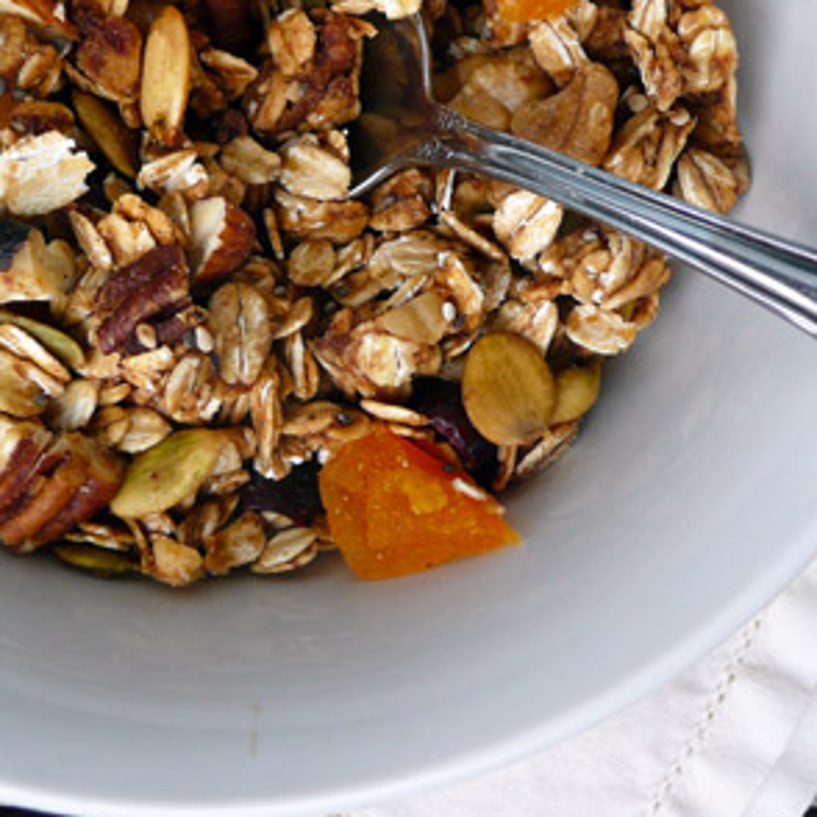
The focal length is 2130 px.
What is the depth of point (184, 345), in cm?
23.9
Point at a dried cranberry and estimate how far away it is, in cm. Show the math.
Location: (454, 426)
Opposite edges: (421, 379), (493, 479)
Span in pixels = sqrt((493 - 421)^2 + (479 - 379)^2) = 123 px
Actual span: about 1.4 cm
Depth = focal length * actual span / span in pixels = 2130 * 1.4 / 123 = 24.2 cm
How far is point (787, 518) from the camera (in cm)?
22.1
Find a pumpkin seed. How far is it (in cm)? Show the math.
Location: (507, 387)
Opposite edges: (493, 332), (518, 443)
Span in pixels = sqrt((518 - 493)^2 + (443 - 332)^2) = 114 px
Actual span: about 1.3 cm
Depth = focal length * actual span / span in pixels = 2130 * 1.3 / 114 = 24.3 cm
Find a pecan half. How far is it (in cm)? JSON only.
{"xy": [51, 490], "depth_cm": 24.1}
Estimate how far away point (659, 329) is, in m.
0.248
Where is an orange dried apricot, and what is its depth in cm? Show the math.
Location: (404, 507)
Opposite edges: (320, 484), (518, 540)
Span in pixels = sqrt((518 - 320)^2 + (540 - 484)^2) = 206 px
Actual span: about 2.3 cm
Depth = focal length * actual span / span in pixels = 2130 * 2.3 / 206 = 23.8 cm
